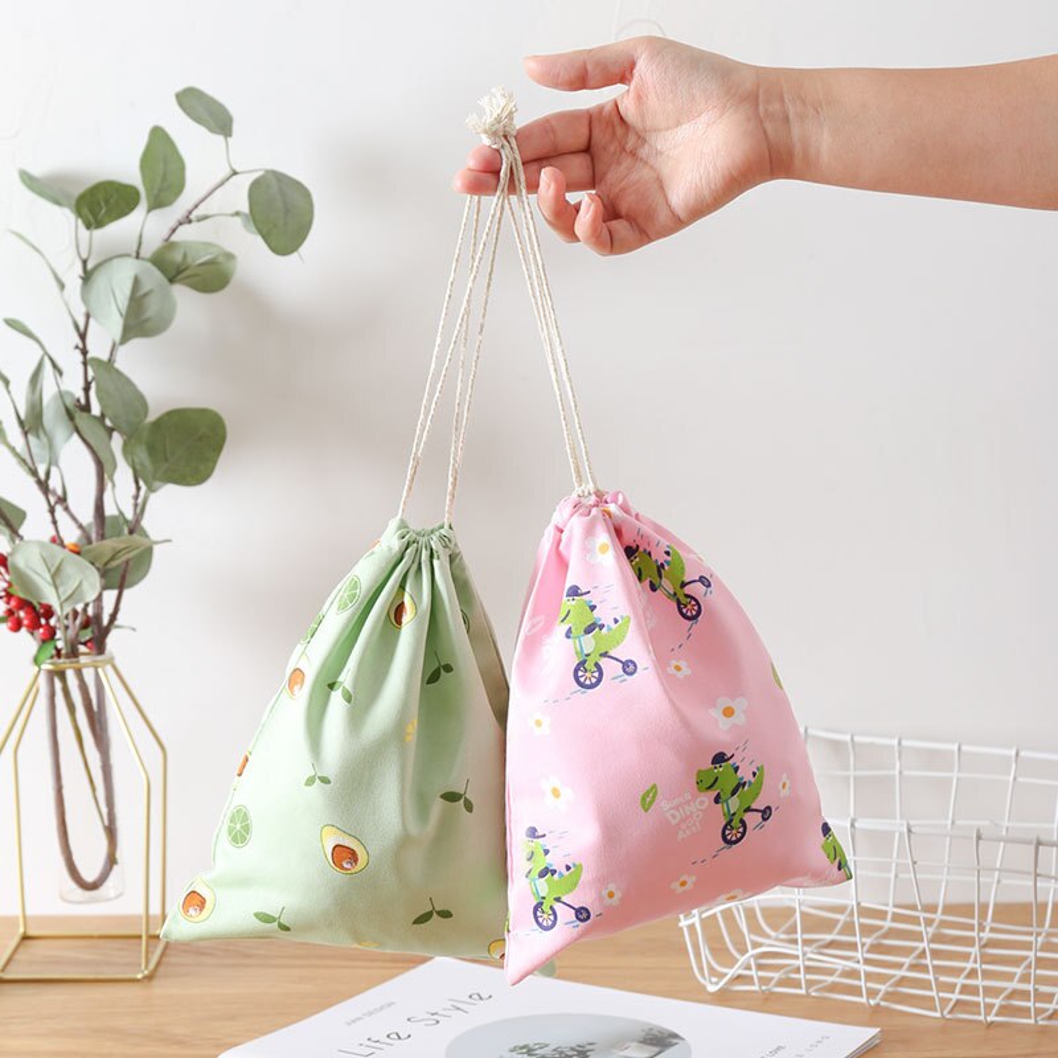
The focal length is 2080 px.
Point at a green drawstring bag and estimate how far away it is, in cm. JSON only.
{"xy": [380, 741], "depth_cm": 107.0}
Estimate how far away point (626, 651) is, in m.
1.073
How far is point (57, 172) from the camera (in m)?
1.412
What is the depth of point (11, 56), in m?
1.409
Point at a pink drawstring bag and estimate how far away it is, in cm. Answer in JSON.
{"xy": [639, 720], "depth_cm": 105.5}
